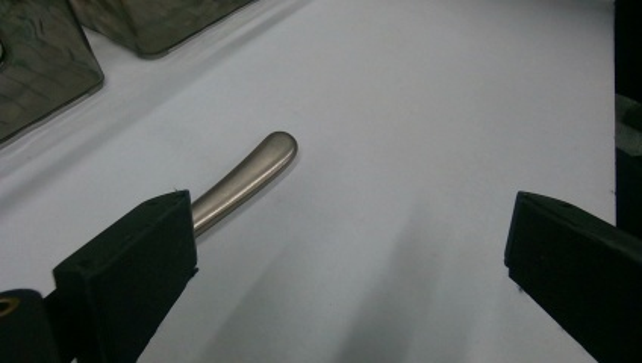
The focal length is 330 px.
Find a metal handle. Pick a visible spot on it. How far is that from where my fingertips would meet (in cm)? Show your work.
Where the fingertips would meet: pixel (349, 203), depth ~ 11.4 cm
Metal handle: pixel (270, 158), depth ~ 16.1 cm
Ahead = object depth - fingertip depth = 16.1 - 11.4 = 4.7 cm
Right of the fingertips ~ -3.4 cm
Down from the fingertips ~ -1.9 cm
Straight-line distance = sqrt(ahead**2 + right**2 + down**2) = sqrt(4.7**2 + (-3.4)**2 + (-1.9)**2) = 6.1 cm
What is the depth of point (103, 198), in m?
0.139
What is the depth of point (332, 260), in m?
0.136
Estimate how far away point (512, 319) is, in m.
0.130
